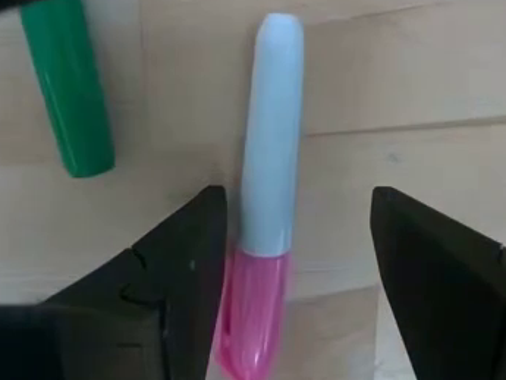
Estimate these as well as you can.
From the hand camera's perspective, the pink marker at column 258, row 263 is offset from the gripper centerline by 0.4 cm down.
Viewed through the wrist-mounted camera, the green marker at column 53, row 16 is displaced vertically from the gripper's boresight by 4.6 cm up.
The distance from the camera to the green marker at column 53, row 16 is 7.6 cm.
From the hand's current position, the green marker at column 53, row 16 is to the left.
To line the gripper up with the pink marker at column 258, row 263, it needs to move 1.0 cm to the left.
